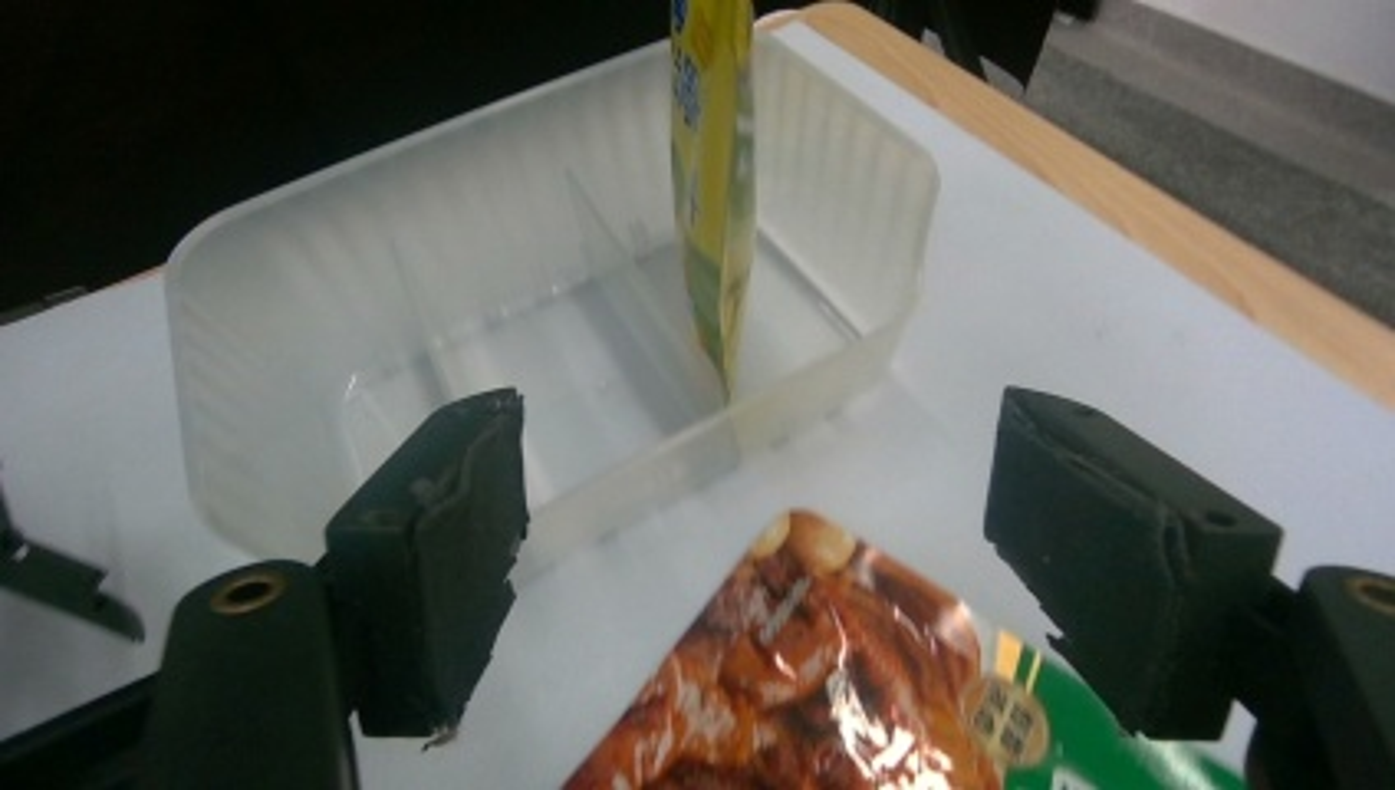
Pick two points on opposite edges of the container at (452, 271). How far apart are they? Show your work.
Physical size ~ 23.5 cm
Edge pixels: (184, 466), (935, 173)
Size in the image = sqrt((935 - 184)**2 + (466 - 173)**2) = 806 px
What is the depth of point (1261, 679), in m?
0.065
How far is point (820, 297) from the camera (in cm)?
32.1
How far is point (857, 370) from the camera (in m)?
0.261
